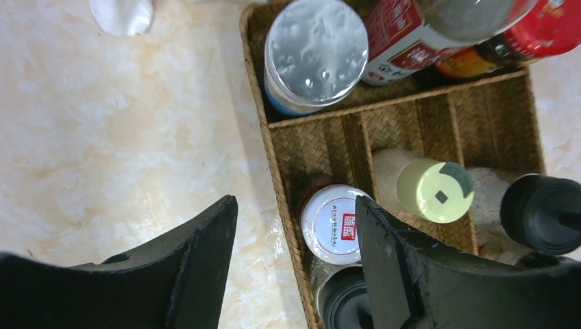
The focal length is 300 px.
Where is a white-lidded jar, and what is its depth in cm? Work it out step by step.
Pixel: (327, 214)
Endpoints: (327, 261), (336, 185)
Apparent span = √((336 - 327)² + (261 - 185)²) = 77 px
Real span ≈ 5.9 cm
Distance = focal length × real span / apparent span = 300 × 5.9 / 77 = 23.0 cm
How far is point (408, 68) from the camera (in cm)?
22.6
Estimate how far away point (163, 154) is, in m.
0.302
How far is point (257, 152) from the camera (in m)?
0.312
